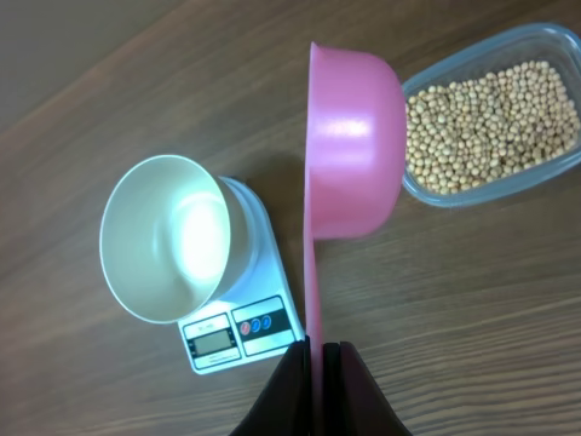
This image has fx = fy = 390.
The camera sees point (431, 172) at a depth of 31.4 cm.
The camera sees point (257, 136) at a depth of 47.8 cm.
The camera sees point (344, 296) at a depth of 41.2 cm.
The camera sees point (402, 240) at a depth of 38.9 cm.
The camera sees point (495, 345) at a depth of 34.2 cm.
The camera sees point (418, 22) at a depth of 39.8 cm.
